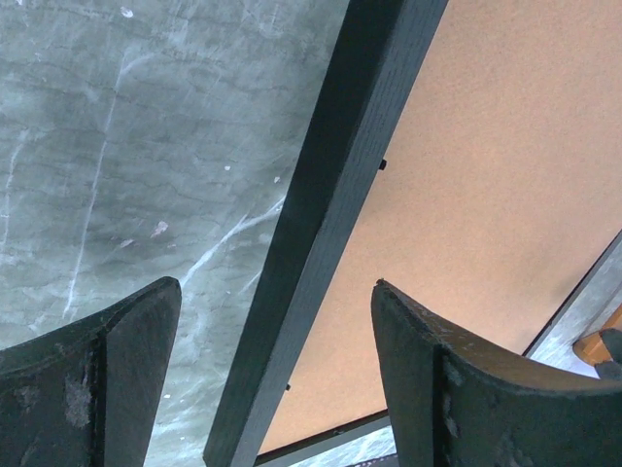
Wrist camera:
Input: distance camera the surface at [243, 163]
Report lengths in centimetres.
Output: 15.8 centimetres or so.
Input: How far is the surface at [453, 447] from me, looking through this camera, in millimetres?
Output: The camera is 76 millimetres from the surface at [453, 447].
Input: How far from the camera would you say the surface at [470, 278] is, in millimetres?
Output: Approximately 280 millimetres.
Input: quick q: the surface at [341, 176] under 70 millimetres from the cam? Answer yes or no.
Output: no
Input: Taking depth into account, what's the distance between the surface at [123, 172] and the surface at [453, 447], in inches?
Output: Around 4.7 inches, point to point.
